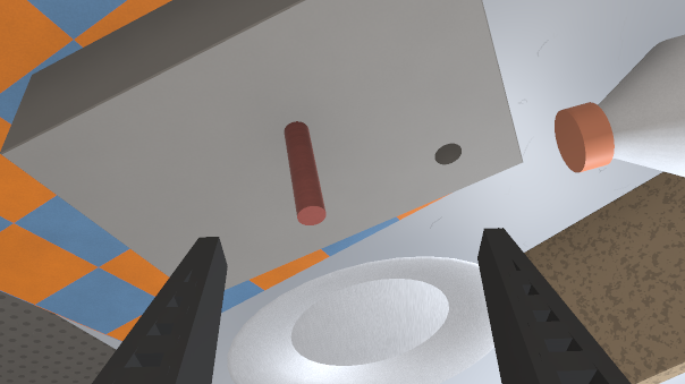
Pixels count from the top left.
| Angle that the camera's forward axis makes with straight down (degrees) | 47 |
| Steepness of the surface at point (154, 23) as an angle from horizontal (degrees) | 90 |
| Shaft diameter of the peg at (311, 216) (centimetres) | 1 |
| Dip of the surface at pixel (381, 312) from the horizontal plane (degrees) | 0 |
